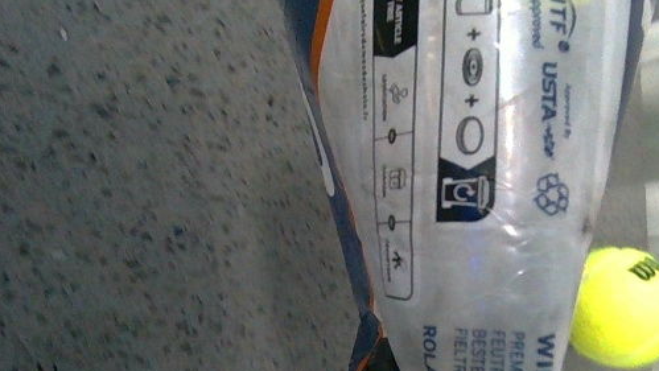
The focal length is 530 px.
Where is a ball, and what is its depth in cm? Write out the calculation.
Position in the image: (630, 304)
Edges: (619, 367), (643, 252)
Size in pixels = √((643 − 619)² + (367 − 252)²) = 117 px
True size ≈ 6.4 cm
Distance from the camera = focal length × true size ÷ size in pixels = 530 × 6.4 ÷ 117 = 29.0 cm
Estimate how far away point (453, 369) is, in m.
0.07
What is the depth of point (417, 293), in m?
0.07
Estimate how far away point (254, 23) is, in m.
0.17
